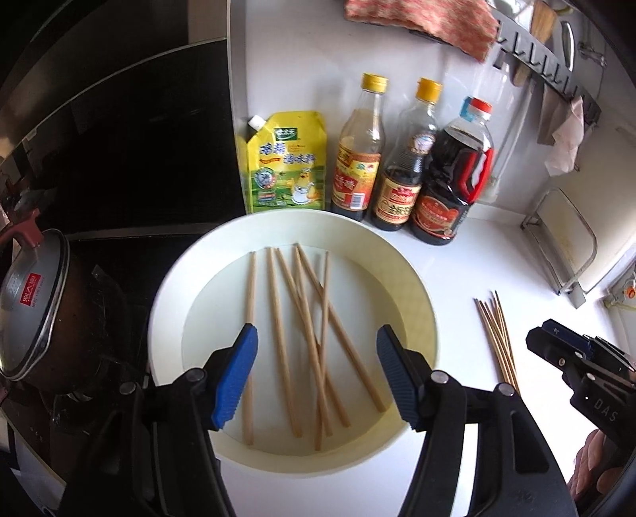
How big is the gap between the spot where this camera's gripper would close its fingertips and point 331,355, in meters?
0.134

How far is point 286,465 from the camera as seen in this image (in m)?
0.149

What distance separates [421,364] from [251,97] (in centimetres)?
38.2

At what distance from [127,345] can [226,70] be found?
0.334 metres

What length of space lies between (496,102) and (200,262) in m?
0.536

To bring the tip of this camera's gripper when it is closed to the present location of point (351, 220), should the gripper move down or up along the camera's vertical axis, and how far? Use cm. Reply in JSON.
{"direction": "up", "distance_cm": 9.1}

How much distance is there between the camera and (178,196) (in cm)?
32.6

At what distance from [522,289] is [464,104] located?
355mm

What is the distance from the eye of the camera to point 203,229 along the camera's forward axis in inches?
14.71

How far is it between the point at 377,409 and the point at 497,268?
361mm

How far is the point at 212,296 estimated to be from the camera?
28.0 cm

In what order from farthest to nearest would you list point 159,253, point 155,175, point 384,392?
point 159,253 > point 155,175 > point 384,392

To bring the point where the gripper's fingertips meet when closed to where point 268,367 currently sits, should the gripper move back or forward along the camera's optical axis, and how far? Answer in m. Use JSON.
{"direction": "forward", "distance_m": 0.105}

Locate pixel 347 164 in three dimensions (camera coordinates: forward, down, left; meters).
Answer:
(0.319, -0.144, -0.042)

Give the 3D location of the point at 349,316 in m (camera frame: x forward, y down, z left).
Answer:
(0.279, 0.058, -0.038)

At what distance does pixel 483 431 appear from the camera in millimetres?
53

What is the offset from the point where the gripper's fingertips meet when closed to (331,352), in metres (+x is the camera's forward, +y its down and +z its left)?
(0.120, 0.058, -0.016)

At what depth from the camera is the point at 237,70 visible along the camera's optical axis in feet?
0.707

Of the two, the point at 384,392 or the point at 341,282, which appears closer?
the point at 384,392

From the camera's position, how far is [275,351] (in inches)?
9.68

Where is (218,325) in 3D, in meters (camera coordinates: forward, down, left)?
(0.258, 0.068, 0.114)

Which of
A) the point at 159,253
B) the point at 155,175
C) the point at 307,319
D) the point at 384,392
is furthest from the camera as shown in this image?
the point at 159,253

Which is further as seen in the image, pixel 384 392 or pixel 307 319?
pixel 307 319

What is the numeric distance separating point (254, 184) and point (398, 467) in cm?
44.5

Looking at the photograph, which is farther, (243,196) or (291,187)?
(291,187)

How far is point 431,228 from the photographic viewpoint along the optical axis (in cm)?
37.3

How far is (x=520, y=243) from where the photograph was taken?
1.434 feet
